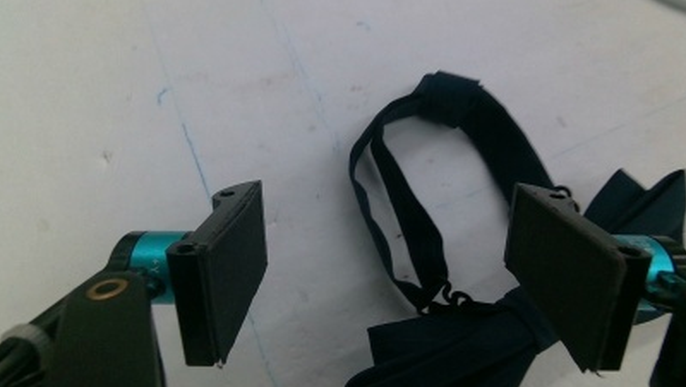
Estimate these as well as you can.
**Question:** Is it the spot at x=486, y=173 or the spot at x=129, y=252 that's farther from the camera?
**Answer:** The spot at x=486, y=173 is further.

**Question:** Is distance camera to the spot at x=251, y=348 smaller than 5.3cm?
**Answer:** No.

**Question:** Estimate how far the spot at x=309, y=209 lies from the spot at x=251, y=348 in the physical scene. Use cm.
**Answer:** My estimate is 5.3cm.

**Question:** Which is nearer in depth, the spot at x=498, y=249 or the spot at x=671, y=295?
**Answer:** The spot at x=671, y=295 sits closer.

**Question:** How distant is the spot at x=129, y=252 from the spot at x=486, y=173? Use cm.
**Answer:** Best guess: 12.5cm.

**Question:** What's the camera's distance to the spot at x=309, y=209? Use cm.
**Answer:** It's roughly 14.4cm from the lens.

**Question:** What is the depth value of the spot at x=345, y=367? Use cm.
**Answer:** Roughly 12.7cm from the viewpoint.

